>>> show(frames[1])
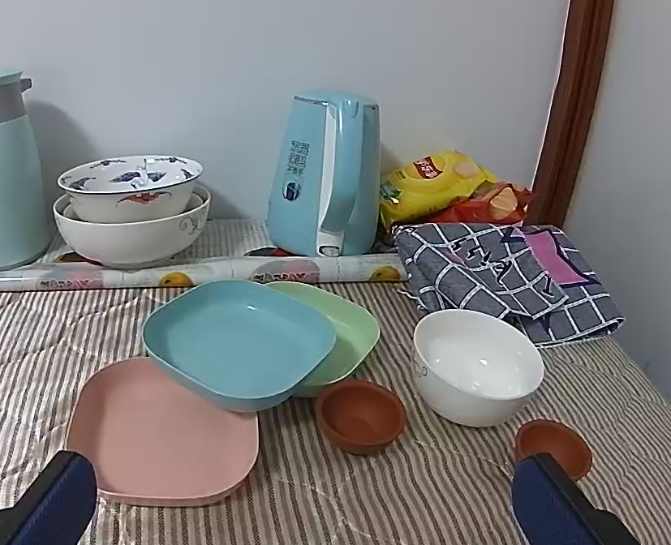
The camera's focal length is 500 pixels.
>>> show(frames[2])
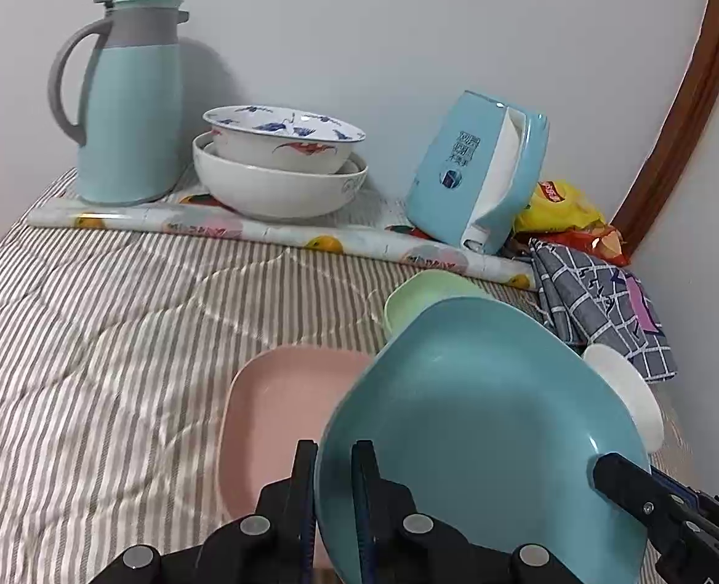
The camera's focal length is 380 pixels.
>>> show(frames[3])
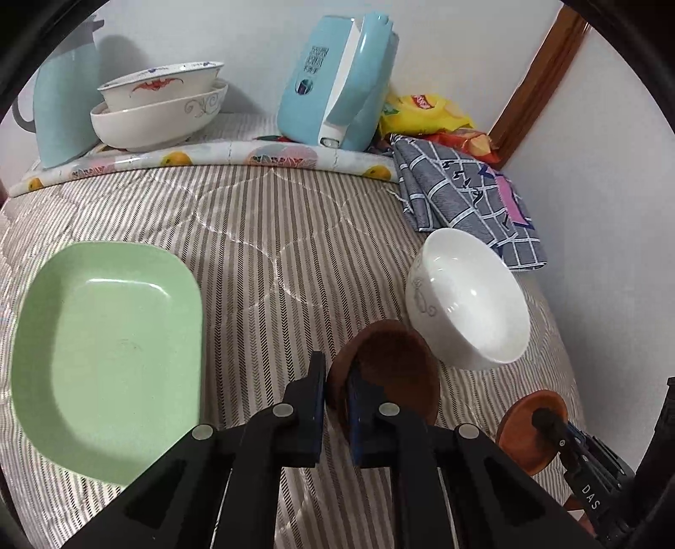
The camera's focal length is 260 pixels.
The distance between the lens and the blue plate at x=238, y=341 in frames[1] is 41.9 centimeters.
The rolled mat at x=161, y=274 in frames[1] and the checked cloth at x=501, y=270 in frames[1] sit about 40.3 centimeters from each other.
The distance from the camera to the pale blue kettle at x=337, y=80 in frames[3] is 22.5 centimeters.
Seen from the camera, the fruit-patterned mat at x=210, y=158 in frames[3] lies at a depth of 23.6 centimeters.
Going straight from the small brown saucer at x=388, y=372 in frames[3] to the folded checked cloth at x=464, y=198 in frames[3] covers 22.1 centimeters.
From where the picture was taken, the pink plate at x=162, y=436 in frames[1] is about 35.5 centimeters away.
